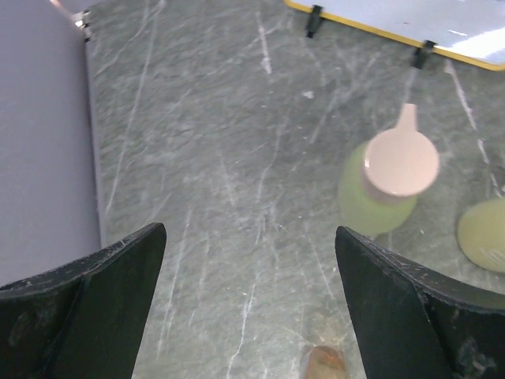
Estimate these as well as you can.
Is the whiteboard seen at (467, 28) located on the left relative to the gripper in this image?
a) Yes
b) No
b)
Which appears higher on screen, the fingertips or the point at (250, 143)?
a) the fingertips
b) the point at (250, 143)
b)
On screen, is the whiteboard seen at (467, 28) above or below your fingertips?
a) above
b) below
a)
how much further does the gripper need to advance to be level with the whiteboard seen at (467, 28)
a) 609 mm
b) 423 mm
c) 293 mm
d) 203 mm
c)
